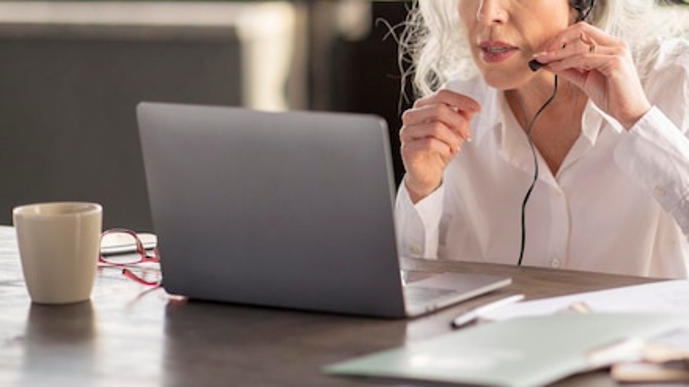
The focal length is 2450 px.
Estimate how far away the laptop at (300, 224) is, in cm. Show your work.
Edges: (159, 258), (509, 280)
Real size parallel to the image plane ~ 34.3 cm
Apparent size = sqrt((509 - 159)**2 + (280 - 258)**2) = 351 px
Depth = focal length * real size / apparent size = 2450 * 34.3 / 351 = 239.4 cm
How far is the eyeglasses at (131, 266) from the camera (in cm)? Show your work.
Edges: (97, 257), (161, 283)
Real size parallel to the image plane ~ 7.8 cm
Apparent size = sqrt((161 - 97)**2 + (283 - 257)**2) = 69 px
Depth = focal length * real size / apparent size = 2450 * 7.8 / 69 = 277.0 cm
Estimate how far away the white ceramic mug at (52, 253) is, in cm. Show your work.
Edges: (57, 201), (57, 304)
Real size parallel to the image plane ~ 10.5 cm
Apparent size = 304 - 201 = 103 px
Depth = focal length * real size / apparent size = 2450 * 10.5 / 103 = 249.8 cm
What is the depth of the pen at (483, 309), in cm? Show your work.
Edges: (450, 326), (521, 294)
Real size parallel to the image plane ~ 7.6 cm
Apparent size = sqrt((521 - 450)**2 + (326 - 294)**2) = 78 px
Depth = focal length * real size / apparent size = 2450 * 7.6 / 78 = 238.7 cm
